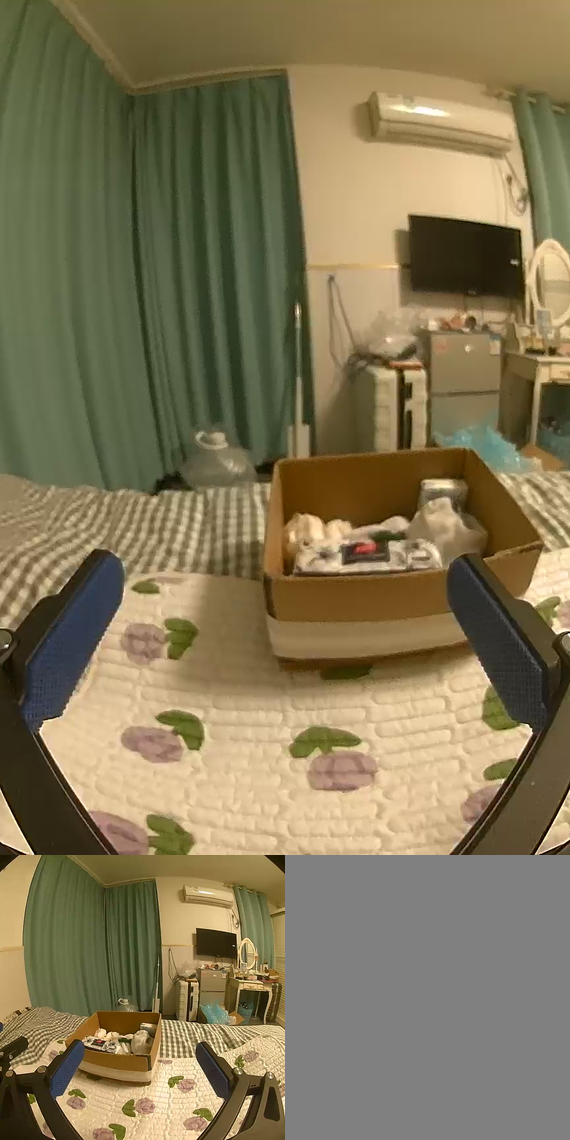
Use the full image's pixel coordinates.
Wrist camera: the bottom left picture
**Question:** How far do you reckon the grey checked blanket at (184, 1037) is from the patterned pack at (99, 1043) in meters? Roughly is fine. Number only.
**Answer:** 0.30

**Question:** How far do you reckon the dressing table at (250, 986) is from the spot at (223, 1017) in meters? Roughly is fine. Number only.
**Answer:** 0.77

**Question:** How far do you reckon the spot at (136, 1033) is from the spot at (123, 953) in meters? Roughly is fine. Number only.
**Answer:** 2.01

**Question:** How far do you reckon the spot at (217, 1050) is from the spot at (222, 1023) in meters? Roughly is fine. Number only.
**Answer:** 1.16

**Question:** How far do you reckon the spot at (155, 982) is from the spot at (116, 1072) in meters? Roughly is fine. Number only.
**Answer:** 2.00

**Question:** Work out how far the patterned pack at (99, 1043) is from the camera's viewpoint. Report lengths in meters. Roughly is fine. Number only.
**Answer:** 0.31

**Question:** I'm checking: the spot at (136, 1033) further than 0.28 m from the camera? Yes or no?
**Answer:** yes

